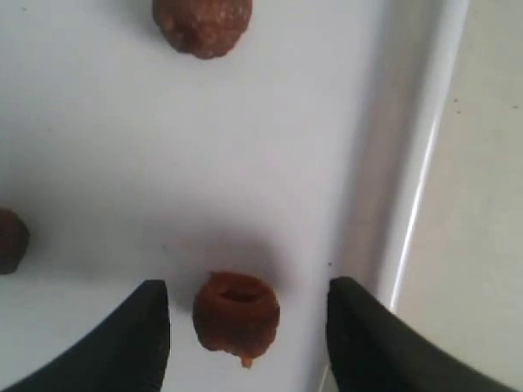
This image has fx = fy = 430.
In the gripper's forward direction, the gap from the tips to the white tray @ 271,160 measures 2.7 centimeters.
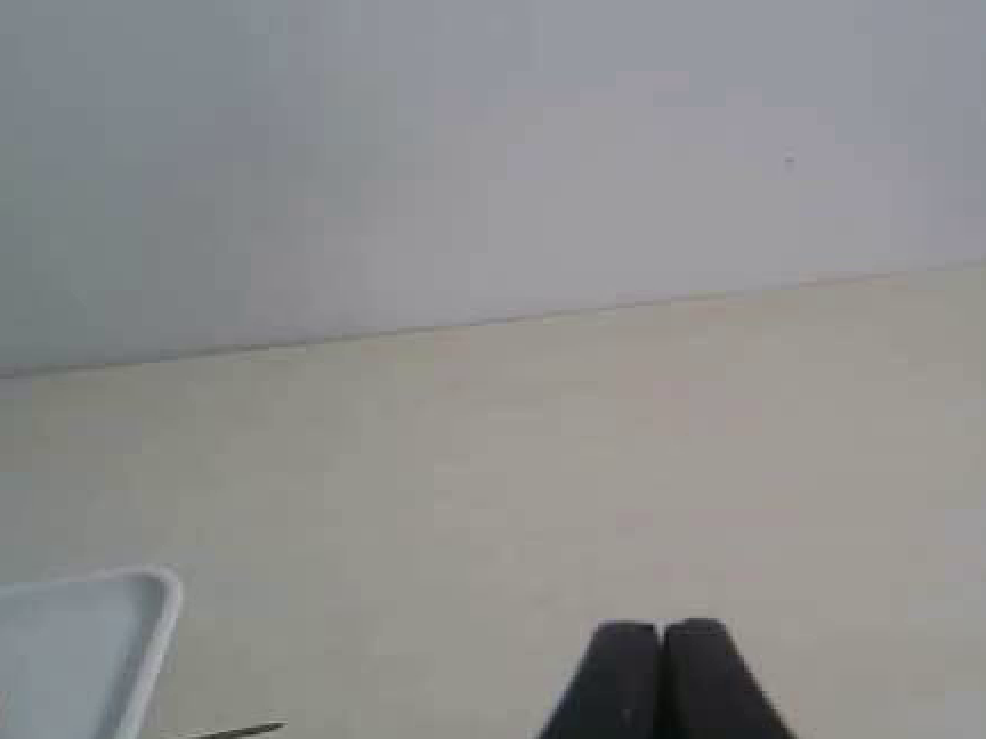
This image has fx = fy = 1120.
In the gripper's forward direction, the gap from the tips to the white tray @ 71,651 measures 29.0 centimeters.
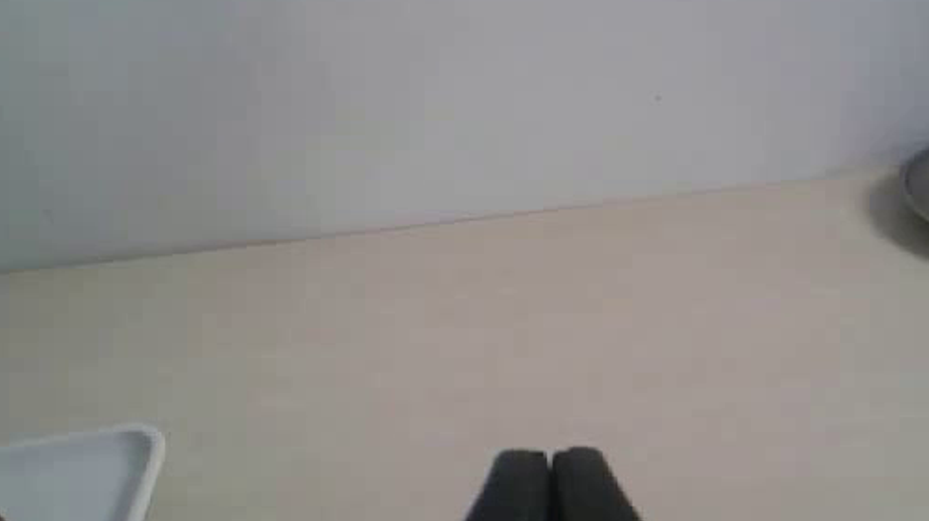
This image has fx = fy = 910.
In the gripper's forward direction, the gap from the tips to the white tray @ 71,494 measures 28.7 centimeters.
